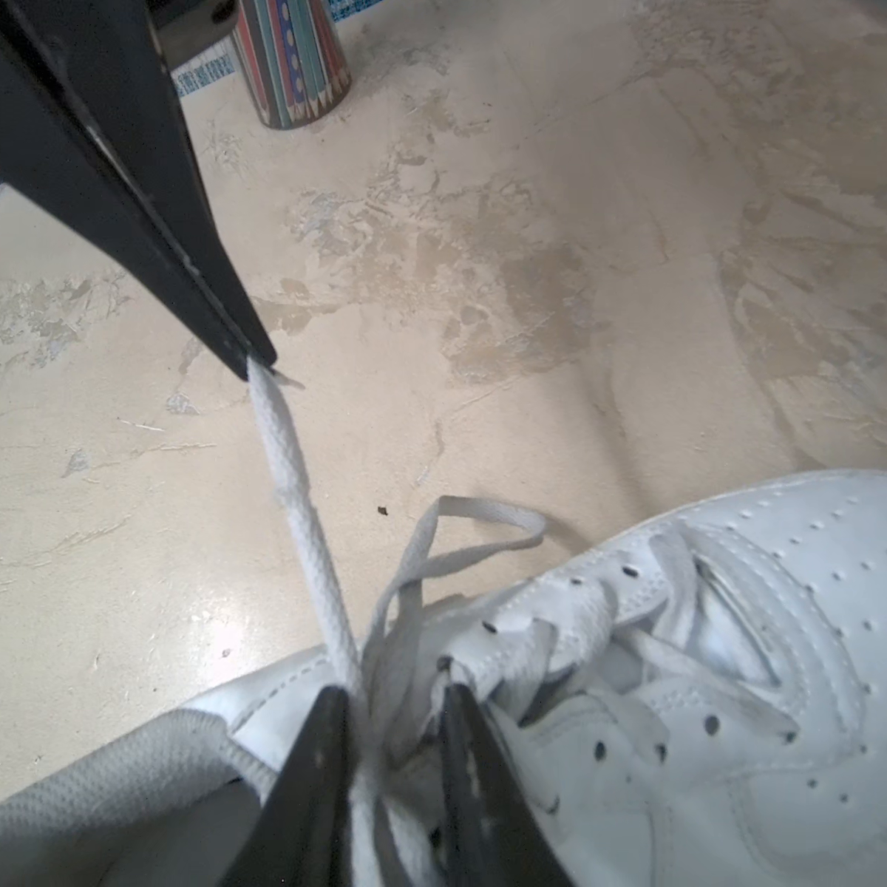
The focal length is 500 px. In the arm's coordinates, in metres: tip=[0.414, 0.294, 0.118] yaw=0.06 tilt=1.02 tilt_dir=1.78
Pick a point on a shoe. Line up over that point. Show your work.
Shoe: pixel (766, 688)
Where the gripper would land: (394, 722)
Gap right in the image: about 0.078 m
Gap up in the image: about 0.006 m
Image right, in the arm's axes = (cos(yaw), sin(yaw)) = (cos(0.06), sin(0.06)) = (0.998, 0.060)
Image up, in the arm's axes = (-sin(yaw), cos(yaw)) = (-0.060, 0.998)
Move = gap right * image right + gap up * image up = 0.078 * (0.998, 0.060) + 0.006 * (-0.060, 0.998) = (0.077, 0.011) m
Goal = tip + move = (0.414, 0.294) + (0.077, 0.011) = (0.491, 0.305) m
Distance to move = sqrt(0.077^2 + 0.011^2) = 0.078 m
Lined up to begin with (within 0.02 m)? 0.078 >= 0.02, so no
